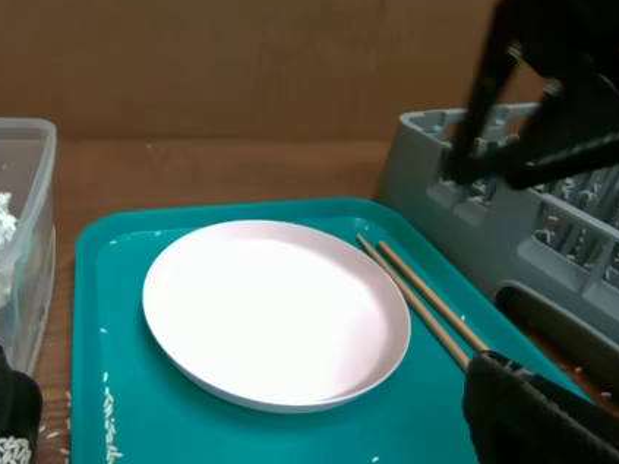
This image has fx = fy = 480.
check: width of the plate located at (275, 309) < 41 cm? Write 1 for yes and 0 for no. 1
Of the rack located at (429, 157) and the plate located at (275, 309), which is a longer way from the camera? The rack.
